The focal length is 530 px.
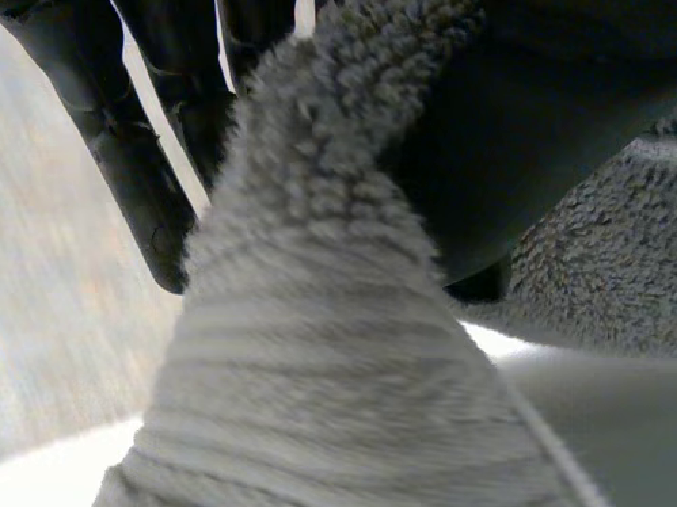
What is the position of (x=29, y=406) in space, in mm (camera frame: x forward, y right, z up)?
(562, -334, -165)

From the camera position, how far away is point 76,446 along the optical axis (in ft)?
1.782

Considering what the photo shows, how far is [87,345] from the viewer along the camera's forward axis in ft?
1.892

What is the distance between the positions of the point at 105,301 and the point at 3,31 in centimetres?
29.8

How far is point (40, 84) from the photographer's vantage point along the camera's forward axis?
0.562 metres

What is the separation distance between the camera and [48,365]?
0.566 metres

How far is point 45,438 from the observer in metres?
0.565

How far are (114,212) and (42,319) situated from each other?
0.138 meters

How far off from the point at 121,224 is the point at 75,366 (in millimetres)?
164

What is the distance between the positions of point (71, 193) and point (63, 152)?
44 mm

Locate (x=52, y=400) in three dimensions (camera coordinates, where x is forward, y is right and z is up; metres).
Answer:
(0.568, -0.312, -0.160)

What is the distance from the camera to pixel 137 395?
59.0 centimetres

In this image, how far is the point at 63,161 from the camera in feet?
1.866

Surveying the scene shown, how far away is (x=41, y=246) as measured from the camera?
564 mm

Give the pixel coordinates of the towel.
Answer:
[308,354]
